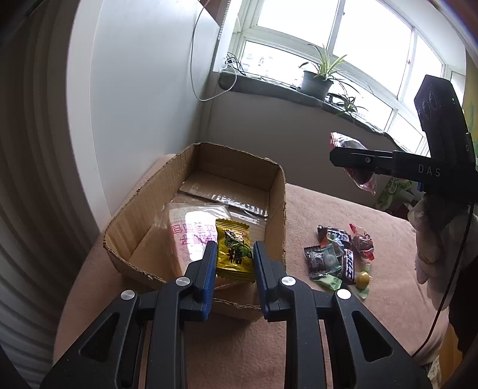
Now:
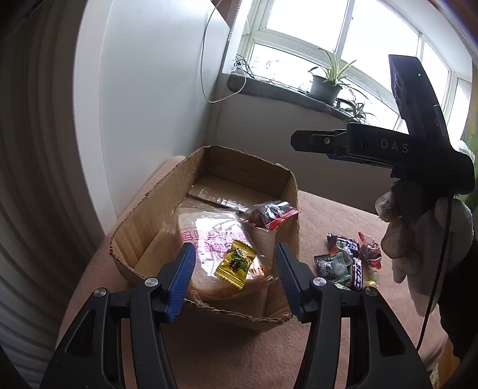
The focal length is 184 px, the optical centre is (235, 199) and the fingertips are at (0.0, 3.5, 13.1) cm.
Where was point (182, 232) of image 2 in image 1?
[172, 226]
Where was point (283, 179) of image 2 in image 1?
[272, 173]
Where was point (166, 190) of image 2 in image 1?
[156, 186]
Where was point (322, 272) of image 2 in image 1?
[312, 263]
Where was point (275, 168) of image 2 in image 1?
[264, 163]
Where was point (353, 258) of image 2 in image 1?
[344, 250]
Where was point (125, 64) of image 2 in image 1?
[113, 67]
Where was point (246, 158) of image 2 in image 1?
[236, 153]
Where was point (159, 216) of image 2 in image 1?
[150, 212]
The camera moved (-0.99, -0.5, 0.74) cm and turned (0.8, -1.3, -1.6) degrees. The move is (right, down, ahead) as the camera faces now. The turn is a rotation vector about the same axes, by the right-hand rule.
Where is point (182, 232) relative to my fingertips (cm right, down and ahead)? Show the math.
In image 1: (172, 226)
Lens distortion: small
Corrected for the turn = (172, 226) rotated by (-0.8, 1.3, 1.6) degrees = (176, 227)
Shift in x = 176 - 182 = -6 px, too small to triangulate
Depth by eye ≈ 19.0 cm
Right of the camera ≈ -5.7 cm
Down from the camera ≈ 3.6 cm
From the fingertips = (right, down, depth) - fingertips = (-5.7, 3.6, 19.0) - (0.0, 3.5, 13.1) = (-5.7, 0.1, 5.9) cm
Is that point where the fingertips would close? no
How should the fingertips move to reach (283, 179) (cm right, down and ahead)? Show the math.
In image 1: (272, 173)
Lens distortion: small
Corrected for the turn = (272, 173) rotated by (-0.8, 1.3, 1.6) degrees = (277, 177)
Shift in x = 277 - 283 = -6 px, too small to triangulate
Depth by eye ≈ 32.4 cm
Right of the camera ≈ 8.6 cm
Down from the camera ≈ -3.6 cm
From the fingertips = (right, down, depth) - fingertips = (8.6, -3.6, 32.4) - (0.0, 3.5, 13.1) = (8.6, -7.1, 19.3) cm
Is that point where the fingertips would close? no
